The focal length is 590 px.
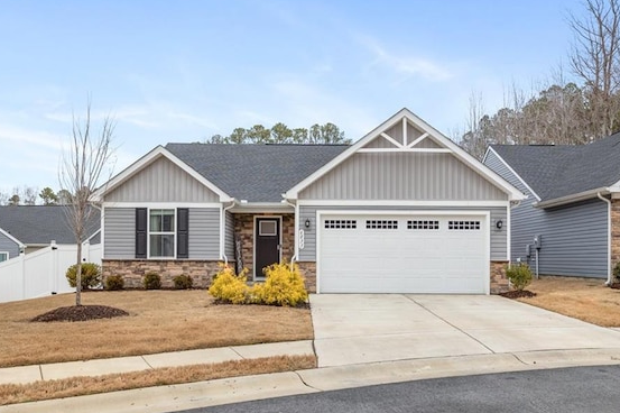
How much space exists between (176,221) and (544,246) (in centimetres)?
1375

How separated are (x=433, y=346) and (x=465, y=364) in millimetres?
1023

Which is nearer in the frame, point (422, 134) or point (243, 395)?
point (243, 395)

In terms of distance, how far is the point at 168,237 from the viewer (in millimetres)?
18756

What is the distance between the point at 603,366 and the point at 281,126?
44.5m

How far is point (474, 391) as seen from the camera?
22.5ft

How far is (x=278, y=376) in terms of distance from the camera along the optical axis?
7563 mm

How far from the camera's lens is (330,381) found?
750 cm

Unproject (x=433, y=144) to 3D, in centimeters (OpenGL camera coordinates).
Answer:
(368, 185, -1755)

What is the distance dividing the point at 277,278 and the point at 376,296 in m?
3.60

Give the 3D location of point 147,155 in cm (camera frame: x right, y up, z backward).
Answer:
(-507, 159, -1857)

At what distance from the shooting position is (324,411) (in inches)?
241

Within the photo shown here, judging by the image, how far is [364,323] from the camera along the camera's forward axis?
1157 cm

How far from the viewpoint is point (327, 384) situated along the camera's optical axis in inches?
289

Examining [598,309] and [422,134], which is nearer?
[598,309]

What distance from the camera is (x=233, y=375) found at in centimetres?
755

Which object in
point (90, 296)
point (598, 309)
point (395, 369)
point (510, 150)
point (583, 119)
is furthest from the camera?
point (583, 119)

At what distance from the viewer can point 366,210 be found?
56.9ft

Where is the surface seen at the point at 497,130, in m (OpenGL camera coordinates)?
(13.74, 5.55, -43.10)

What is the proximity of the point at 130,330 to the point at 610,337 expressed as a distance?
8.34 meters

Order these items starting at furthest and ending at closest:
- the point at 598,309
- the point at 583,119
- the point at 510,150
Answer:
1. the point at 583,119
2. the point at 510,150
3. the point at 598,309

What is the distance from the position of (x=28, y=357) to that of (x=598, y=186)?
16407 millimetres

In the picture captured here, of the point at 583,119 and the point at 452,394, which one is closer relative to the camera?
the point at 452,394
